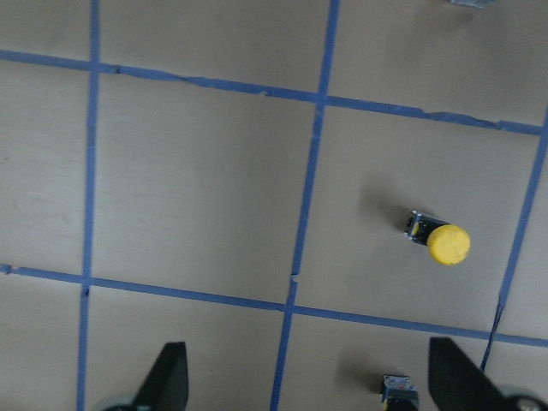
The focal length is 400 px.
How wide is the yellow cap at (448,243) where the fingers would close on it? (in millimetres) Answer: Just about 38 millimetres.
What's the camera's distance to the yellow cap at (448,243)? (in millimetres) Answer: Roughly 369 millimetres.
